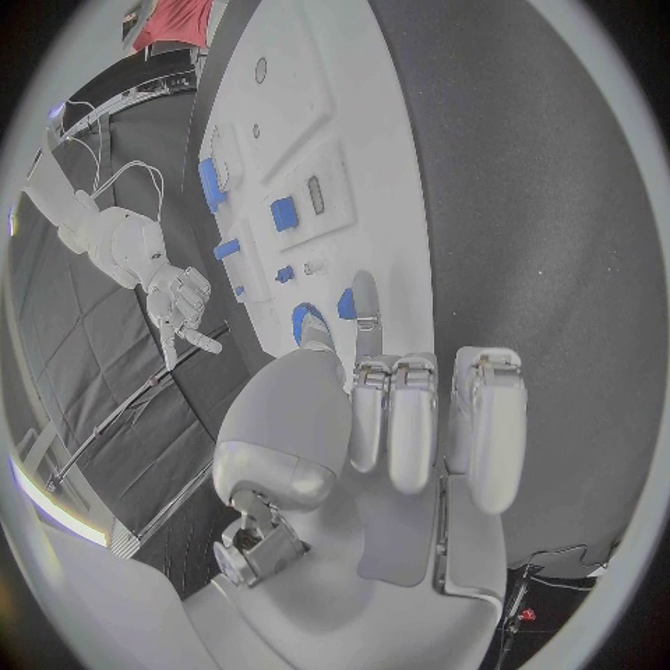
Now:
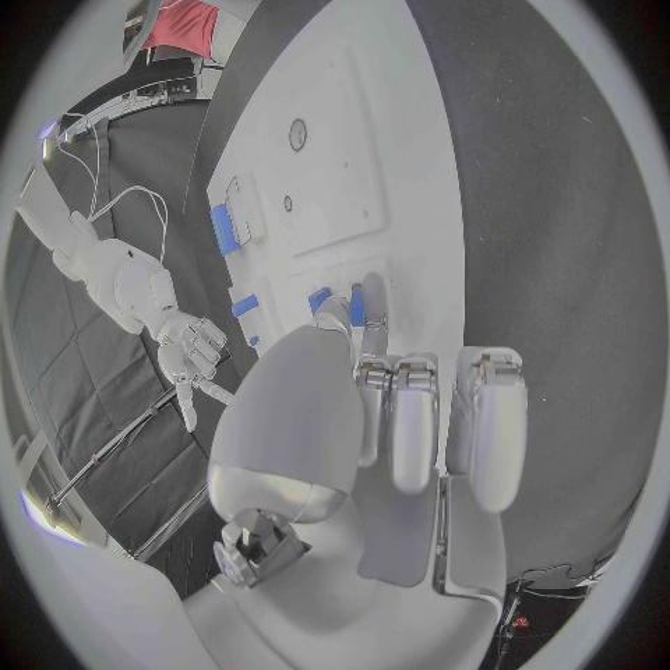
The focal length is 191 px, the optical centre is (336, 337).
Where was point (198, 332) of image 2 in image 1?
[184, 281]
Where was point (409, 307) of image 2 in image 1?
[363, 188]
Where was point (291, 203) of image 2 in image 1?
[258, 130]
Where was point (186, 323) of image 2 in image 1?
[175, 275]
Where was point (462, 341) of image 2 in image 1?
[423, 208]
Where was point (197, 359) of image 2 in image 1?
[182, 305]
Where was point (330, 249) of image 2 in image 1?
[291, 160]
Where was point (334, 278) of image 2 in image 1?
[294, 184]
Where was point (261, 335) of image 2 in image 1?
[246, 285]
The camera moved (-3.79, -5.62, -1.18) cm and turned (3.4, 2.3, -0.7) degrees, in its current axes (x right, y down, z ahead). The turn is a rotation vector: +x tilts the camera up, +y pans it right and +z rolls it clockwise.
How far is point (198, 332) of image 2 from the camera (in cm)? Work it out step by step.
Match in image 1: (184, 281)
Lens distortion: too large to triangulate
Depth by eye ≈ 25.4 cm
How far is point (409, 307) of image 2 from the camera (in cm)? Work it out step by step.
Match in image 1: (363, 188)
Lens distortion: too large to triangulate
Depth by eye ≈ 13.0 cm
